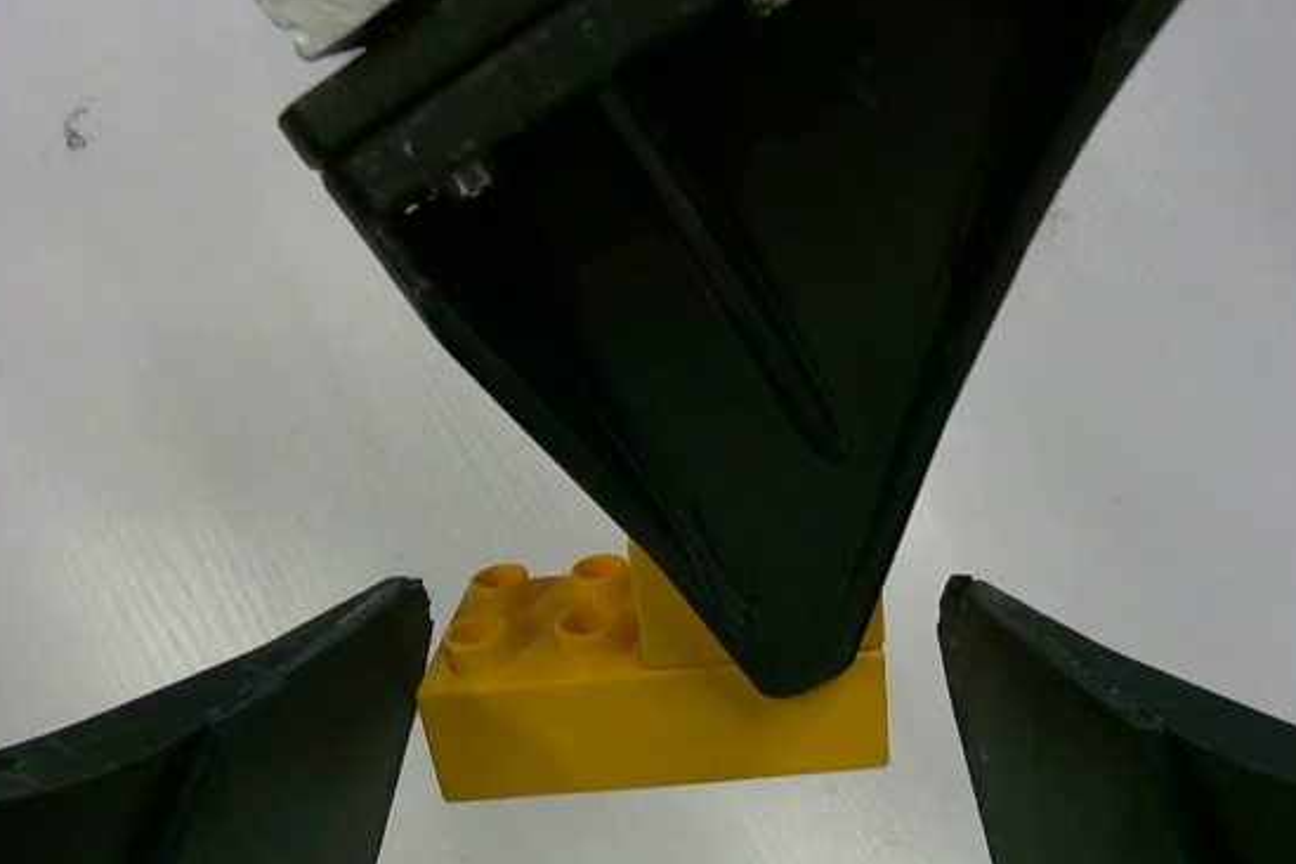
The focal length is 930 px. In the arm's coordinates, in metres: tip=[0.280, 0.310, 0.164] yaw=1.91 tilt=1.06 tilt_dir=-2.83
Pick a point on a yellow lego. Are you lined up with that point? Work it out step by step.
Yellow lego: pixel (579, 683)
Spot straight below the gripper: (679, 598)
Error right in the picture ≈ -0.014 m
Error up in the picture ≈ -0.013 m
Picture right, in the arm's axes = (cos(yaw), sin(yaw)) = (cos(1.91), sin(1.91)) = (-0.333, 0.943)
Picture up, in the arm's axes = (-sin(yaw), cos(yaw)) = (-0.943, -0.333)
Move = error right × picture right + error up × picture up = -0.014 × (-0.333, 0.943) + (-0.013) × (-0.943, -0.333) = (0.017, -0.009) m
Goal = tip + move = (0.280, 0.310) + (0.017, -0.009) = (0.297, 0.301) m
Length of the move = √(0.017² + (-0.009)²) = 0.019 m
Lined up (within 0.02 m)? 0.019 < 0.02, so yes
